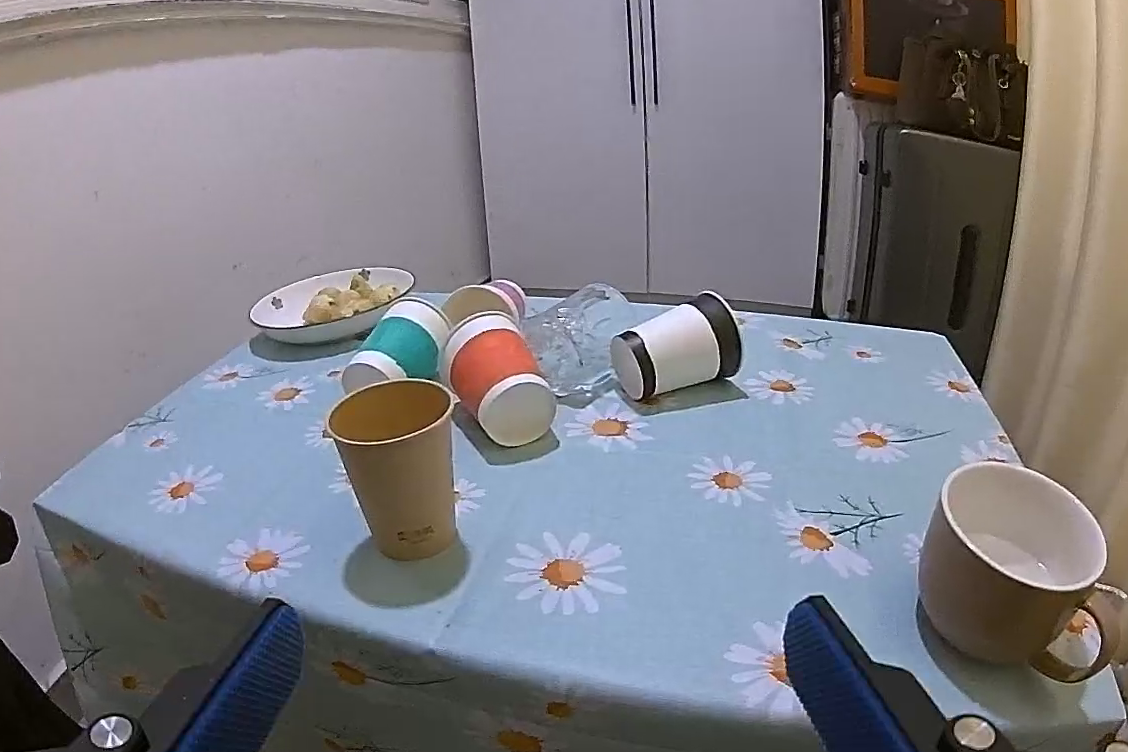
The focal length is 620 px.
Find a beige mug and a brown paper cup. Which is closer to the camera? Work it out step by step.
Beige mug: at (1016, 553), depth ≈ 27.0 cm
Brown paper cup: at (399, 485), depth ≈ 31.4 cm
Compare the depths: 27.0 < 31.4
Closer to the camera: beige mug
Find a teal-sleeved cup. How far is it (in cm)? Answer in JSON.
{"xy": [405, 341], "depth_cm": 49.0}
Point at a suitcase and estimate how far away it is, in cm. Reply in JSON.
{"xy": [938, 197], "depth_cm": 96.3}
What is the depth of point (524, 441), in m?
0.44
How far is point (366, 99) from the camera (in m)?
1.21
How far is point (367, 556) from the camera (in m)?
0.35
